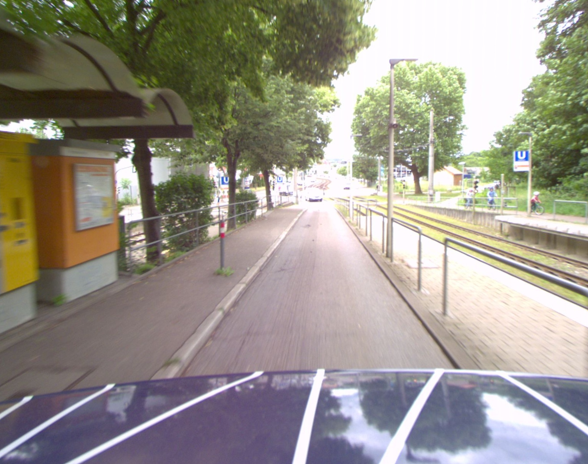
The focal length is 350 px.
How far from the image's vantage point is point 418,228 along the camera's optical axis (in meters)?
23.0

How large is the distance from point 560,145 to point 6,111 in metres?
24.3

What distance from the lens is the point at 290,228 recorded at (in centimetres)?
1427

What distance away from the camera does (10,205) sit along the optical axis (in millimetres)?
3752

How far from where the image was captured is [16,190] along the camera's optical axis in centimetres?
384

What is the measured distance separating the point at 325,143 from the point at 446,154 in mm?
35027

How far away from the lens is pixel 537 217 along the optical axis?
58.9 feet

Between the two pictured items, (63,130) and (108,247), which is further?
(108,247)

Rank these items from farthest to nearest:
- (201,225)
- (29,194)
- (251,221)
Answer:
(251,221) > (201,225) > (29,194)

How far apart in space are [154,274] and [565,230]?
15194mm

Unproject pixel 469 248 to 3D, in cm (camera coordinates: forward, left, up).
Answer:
(1563, -812, -76)

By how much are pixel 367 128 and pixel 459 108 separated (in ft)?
46.4

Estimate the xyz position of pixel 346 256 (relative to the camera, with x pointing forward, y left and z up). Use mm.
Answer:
(9501, -1456, -642)

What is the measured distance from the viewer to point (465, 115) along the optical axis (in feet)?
162

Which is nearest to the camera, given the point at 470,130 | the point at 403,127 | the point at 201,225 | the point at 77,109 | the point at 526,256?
the point at 77,109

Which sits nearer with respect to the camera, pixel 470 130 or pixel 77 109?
pixel 77 109

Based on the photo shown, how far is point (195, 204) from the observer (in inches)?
397

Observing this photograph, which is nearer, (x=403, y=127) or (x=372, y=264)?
(x=372, y=264)

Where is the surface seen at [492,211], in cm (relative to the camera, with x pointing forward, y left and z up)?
(2312, -1379, 143)

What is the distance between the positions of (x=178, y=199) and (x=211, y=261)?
2490mm

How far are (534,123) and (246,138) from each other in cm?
2148

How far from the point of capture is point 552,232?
13109mm

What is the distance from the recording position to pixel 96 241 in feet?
16.8
